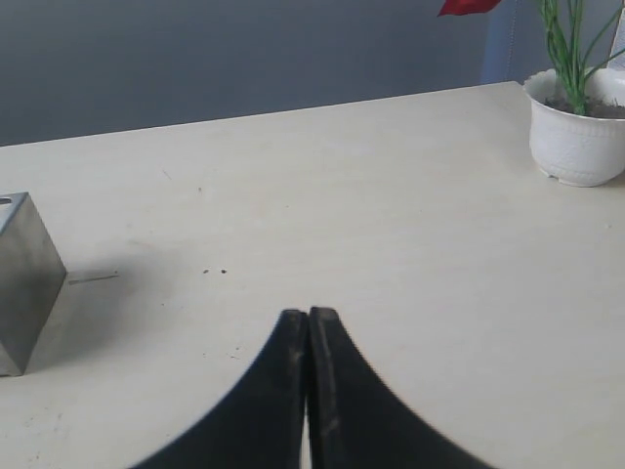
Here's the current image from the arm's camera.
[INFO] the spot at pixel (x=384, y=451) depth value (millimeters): 62
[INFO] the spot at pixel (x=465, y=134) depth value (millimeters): 575
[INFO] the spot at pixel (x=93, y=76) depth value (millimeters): 886
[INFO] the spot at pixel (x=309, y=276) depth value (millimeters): 401
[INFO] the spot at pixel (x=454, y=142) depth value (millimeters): 562
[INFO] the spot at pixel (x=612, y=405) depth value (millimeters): 287
